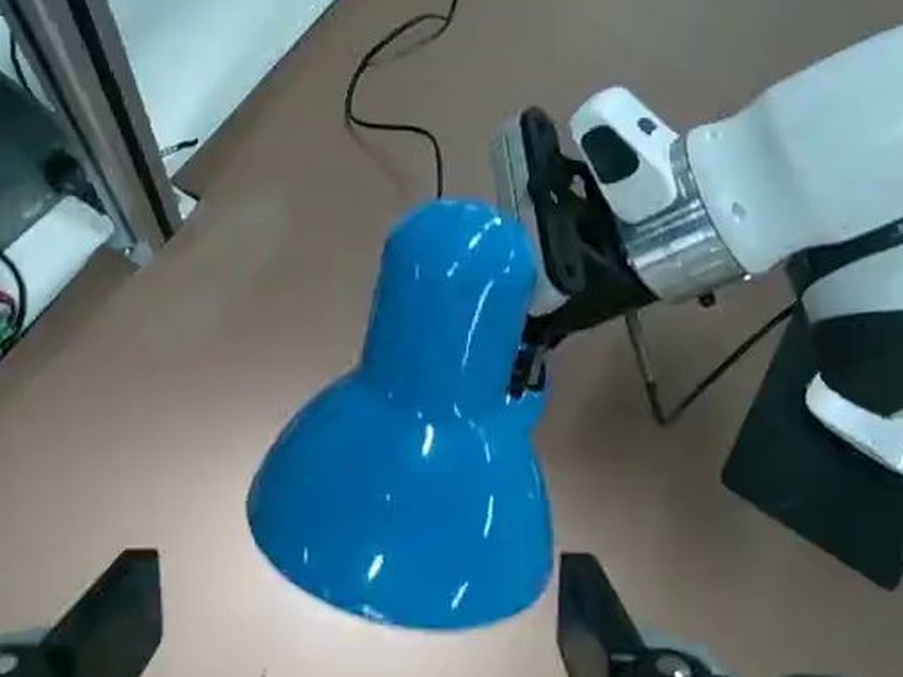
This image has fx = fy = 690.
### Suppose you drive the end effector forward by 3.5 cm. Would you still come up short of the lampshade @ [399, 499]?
Yes.

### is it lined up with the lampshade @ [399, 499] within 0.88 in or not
Yes.

